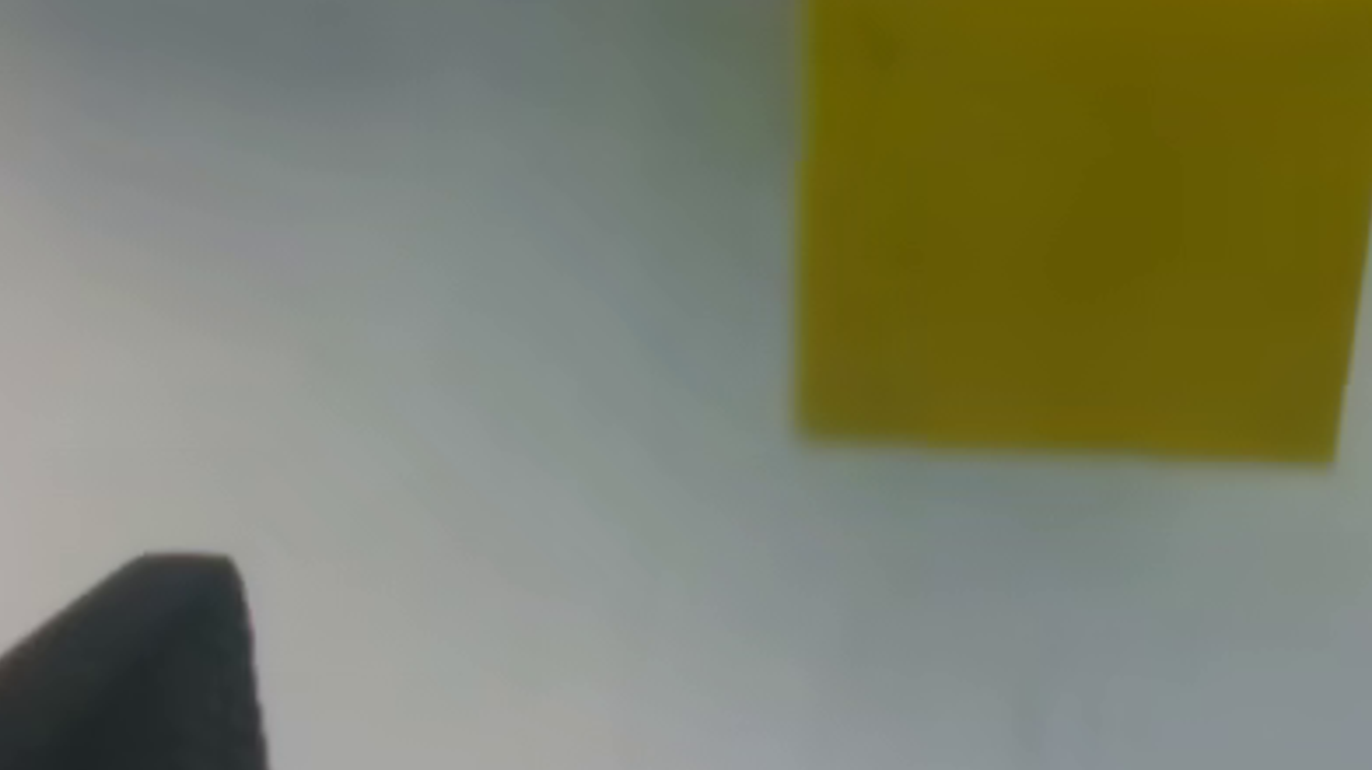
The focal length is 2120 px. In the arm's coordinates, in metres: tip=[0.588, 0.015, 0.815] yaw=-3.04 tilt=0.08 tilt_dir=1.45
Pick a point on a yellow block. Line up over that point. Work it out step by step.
Yellow block: pixel (1086, 120)
Where the gripper would land: (999, 394)
Offset right in the image ≈ 0.005 m
Offset up in the image ≈ 0.022 m
Image right, in the arm's axes = (cos(yaw), sin(yaw)) = (cos(-3.04), sin(-3.04)) = (-0.995, -0.101)
Image up, in the arm's axes = (-sin(yaw), cos(yaw)) = (0.101, -0.995)
Move = offset right × image right + offset up × image up = 0.005 × (-0.995, -0.101) + 0.022 × (0.101, -0.995) = (-0.003, -0.022) m
Target = tip + move = (0.588, 0.015) + (-0.003, -0.022) = (0.585, -0.007) m
Distance to move = √((-0.003)² + (-0.022)²) = 0.022 m
Lined up already (within 0.02 m)? 0.022 ≥ 0.02, so no
